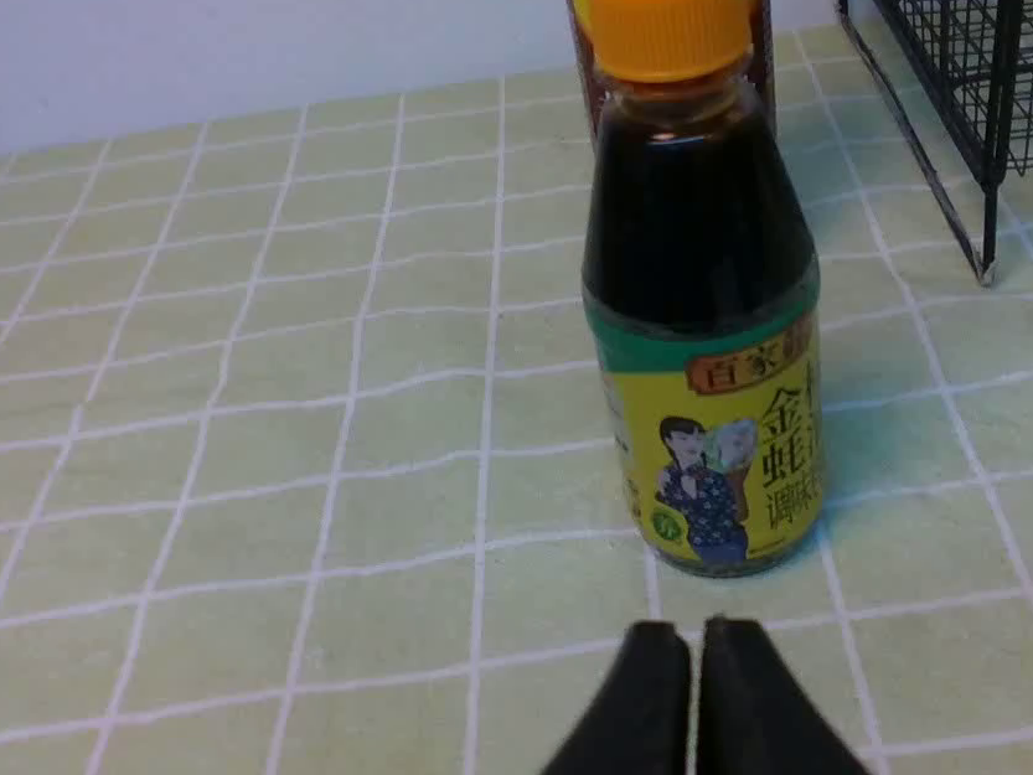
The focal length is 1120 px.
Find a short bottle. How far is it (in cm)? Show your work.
Location: (708, 311)
Edges: (581, 273), (818, 265)
Apparent size = sqrt((818 - 581)^2 + (273 - 265)^2) = 237 px
Actual size: about 5.3 cm
Distance = focal length * actual size / apparent size = 1120 * 5.3 / 237 = 25.0 cm
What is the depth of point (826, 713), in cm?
26.8
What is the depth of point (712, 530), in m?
0.29
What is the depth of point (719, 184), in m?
0.23
